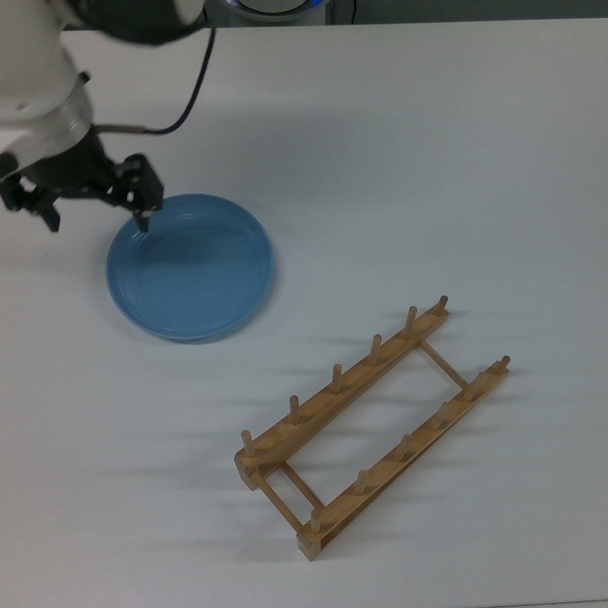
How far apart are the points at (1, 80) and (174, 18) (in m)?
0.133
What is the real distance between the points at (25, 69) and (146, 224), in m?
0.262
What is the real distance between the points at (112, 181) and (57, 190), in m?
0.055
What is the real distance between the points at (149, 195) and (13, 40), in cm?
22.8
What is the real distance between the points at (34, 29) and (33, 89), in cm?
4.9
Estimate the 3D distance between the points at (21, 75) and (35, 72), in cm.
1.1
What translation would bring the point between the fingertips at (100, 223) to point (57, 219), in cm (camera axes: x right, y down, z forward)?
-4.4, -0.3, -0.6
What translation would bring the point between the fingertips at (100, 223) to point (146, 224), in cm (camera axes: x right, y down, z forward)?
5.2, 0.2, -1.1
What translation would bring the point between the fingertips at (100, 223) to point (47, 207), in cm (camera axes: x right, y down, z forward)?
-3.2, -0.9, -6.1
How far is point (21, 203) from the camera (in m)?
0.748
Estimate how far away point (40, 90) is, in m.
0.569
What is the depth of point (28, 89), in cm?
56.0
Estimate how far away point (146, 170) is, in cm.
72.0
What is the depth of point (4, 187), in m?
0.714
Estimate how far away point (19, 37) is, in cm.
52.1
